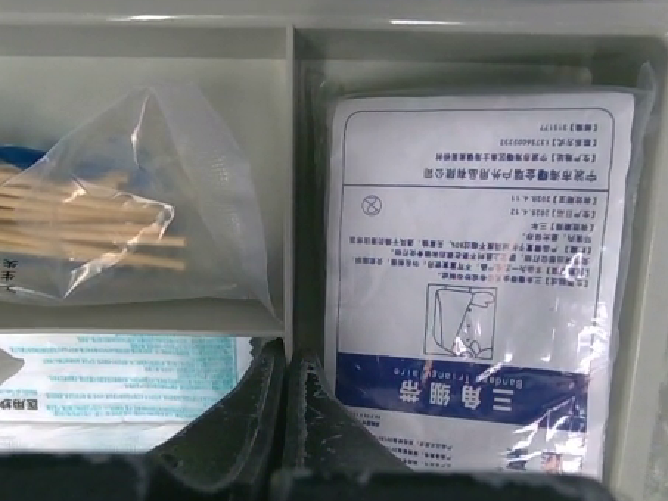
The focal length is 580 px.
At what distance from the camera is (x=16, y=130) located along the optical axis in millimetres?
160

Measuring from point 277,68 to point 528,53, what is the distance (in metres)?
0.063

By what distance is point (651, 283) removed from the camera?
0.131 m

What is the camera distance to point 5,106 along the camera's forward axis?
159 mm

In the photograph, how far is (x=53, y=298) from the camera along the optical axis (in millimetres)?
154

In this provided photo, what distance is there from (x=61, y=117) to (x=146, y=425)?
0.298 feet

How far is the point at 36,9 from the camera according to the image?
131 mm

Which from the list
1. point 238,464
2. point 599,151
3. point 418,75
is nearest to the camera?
point 238,464

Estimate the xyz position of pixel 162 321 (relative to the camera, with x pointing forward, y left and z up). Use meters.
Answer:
(0.149, 0.045, -0.019)

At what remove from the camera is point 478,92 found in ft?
0.434

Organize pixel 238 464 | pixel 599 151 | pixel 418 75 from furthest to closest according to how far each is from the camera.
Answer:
pixel 418 75
pixel 599 151
pixel 238 464

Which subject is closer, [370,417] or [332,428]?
[332,428]

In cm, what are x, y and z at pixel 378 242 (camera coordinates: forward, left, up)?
(13.8, -1.0, 0.2)

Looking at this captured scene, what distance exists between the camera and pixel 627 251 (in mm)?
132

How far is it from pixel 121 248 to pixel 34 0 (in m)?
0.061

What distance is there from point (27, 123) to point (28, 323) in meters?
0.056

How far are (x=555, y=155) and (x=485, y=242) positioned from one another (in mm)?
24

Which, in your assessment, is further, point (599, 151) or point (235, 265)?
point (235, 265)

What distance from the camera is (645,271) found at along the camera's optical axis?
131 mm

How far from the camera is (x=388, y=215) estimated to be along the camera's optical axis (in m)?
0.137

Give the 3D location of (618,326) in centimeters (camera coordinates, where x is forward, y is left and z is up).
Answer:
(13.2, -6.5, -1.7)

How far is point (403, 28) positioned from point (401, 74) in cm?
2.1
